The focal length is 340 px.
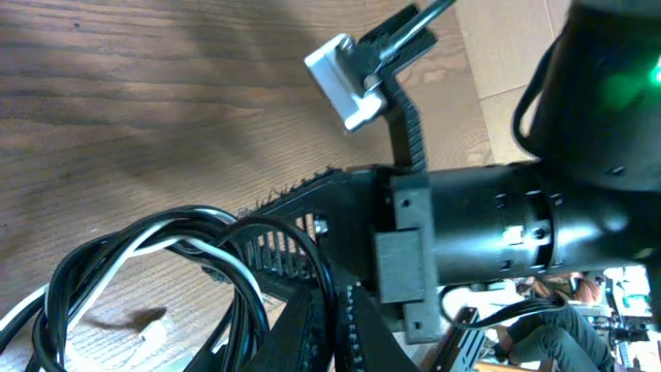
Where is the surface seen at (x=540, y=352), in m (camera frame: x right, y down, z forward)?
(0.949, 0.761, 1.518)

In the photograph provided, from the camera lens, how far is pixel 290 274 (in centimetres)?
15.0

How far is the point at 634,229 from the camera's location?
0.459 feet

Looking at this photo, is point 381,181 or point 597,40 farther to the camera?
point 381,181

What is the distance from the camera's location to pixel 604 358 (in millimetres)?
1514

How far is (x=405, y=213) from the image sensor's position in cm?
12.2

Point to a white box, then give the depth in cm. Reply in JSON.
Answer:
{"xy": [346, 72], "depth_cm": 14.6}

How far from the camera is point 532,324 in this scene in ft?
5.397

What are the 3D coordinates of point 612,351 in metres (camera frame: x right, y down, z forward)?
(1.319, 0.780, 1.566)

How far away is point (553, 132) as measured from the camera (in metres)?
0.129

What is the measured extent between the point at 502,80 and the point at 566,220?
0.725 m

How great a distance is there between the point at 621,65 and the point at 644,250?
0.087 metres

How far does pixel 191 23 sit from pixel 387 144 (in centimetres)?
28.5

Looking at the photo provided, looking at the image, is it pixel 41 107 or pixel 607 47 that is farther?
pixel 41 107

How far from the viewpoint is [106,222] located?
0.695 ft

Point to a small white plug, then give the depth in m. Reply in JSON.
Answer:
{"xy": [153, 331], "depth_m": 0.222}

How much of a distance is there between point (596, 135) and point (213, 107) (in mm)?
256

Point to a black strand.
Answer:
[327, 311]

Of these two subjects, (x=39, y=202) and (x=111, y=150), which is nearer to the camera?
(x=39, y=202)

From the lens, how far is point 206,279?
0.253 metres
